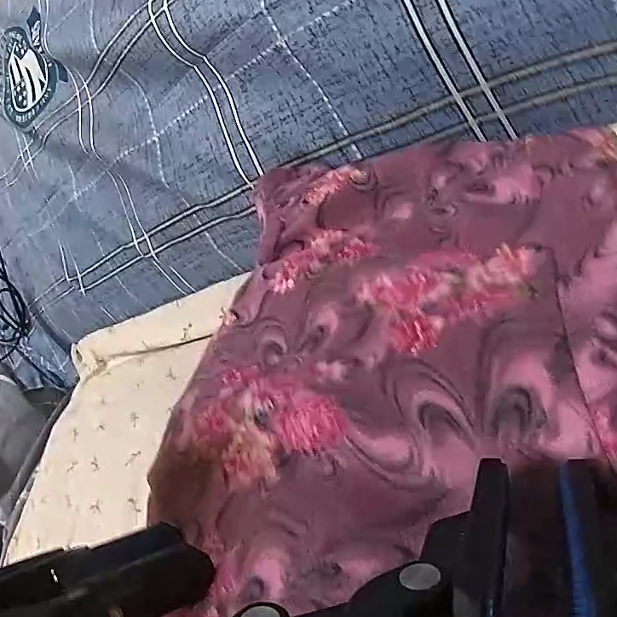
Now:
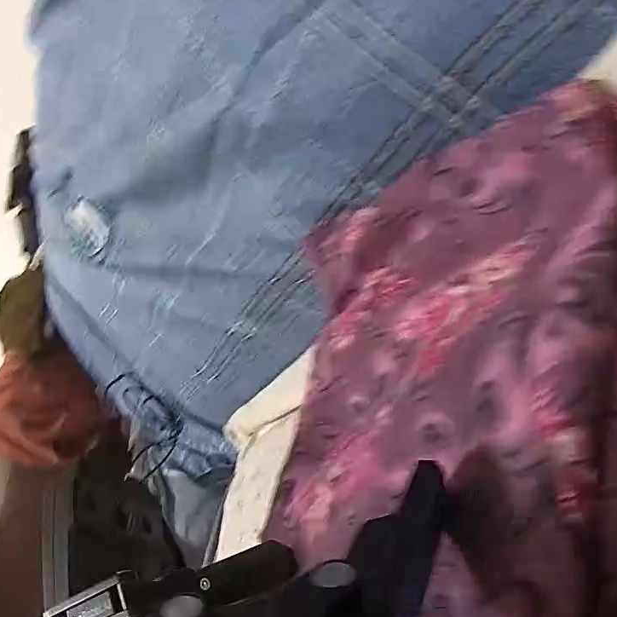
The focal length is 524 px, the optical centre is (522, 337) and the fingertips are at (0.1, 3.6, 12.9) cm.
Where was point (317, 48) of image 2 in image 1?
out of view
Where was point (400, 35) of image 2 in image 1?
[464, 25]
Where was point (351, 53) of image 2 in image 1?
[407, 19]
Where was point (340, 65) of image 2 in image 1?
[390, 25]
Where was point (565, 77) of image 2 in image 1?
[589, 124]
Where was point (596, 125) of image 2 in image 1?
out of view
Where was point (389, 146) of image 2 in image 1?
[399, 120]
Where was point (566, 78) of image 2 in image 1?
[589, 126]
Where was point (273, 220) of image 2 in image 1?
[233, 146]
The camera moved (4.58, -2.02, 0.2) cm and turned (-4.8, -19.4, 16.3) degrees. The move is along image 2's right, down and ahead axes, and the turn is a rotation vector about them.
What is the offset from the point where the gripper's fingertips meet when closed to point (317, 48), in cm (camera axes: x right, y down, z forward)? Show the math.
In image 1: out of view, so can't triangulate
Depth: about 17.9 cm
Right of the camera: about -8.4 cm
Down from the camera: about -11.9 cm
Offset = (right, down, depth) - fingertips = (-8.4, -11.9, 17.9) - (0.1, 3.6, 12.9) = (-8.5, -15.5, 5.0) cm
Between the fingers? no
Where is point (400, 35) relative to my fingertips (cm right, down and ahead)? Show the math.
In image 1: (464, 25)
Lens distortion: noticeable, but triangulation still works here
Corrected for the turn = (464, 25) rotated by (4.8, 19.4, -16.3) degrees = (546, -29)
Shift in x = 546 - 400 = 146 px
Pixels from centre = 546 - 522 = 24 px
Depth = (focal length * move right - pixels from centre * move ahead) / shift = (524 * 4.58 - 24 * 0.2) / 146 = (2399.92 - 4.8) / 146 = 2395.12 / 146 = 16.4 cm
Right of the camera: about -4.4 cm
Down from the camera: about -11.0 cm
Offset = (right, down, depth) - fingertips = (-4.4, -11.0, 16.4) - (0.1, 3.6, 12.9) = (-4.5, -14.6, 3.5) cm
Between the fingers? no
